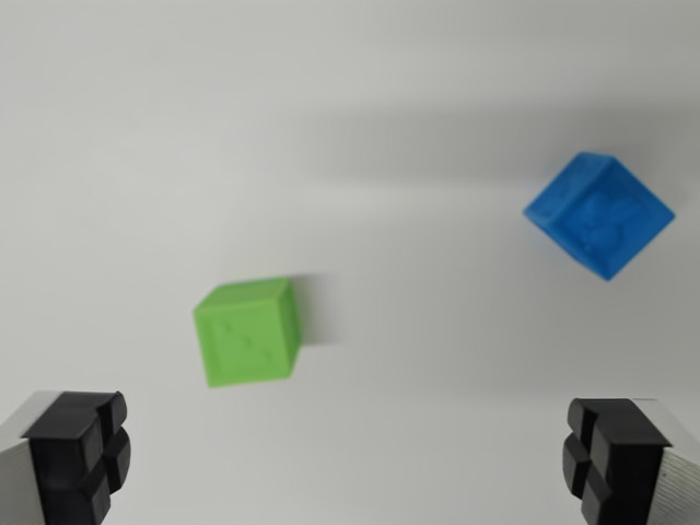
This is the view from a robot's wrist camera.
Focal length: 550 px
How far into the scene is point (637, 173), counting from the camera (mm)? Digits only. 374
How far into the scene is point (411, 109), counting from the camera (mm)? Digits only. 369
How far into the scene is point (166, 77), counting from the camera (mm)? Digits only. 369
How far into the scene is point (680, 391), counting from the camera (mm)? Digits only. 407
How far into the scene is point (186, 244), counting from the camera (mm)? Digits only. 394
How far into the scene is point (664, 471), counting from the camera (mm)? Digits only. 89
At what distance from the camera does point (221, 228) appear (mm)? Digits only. 390
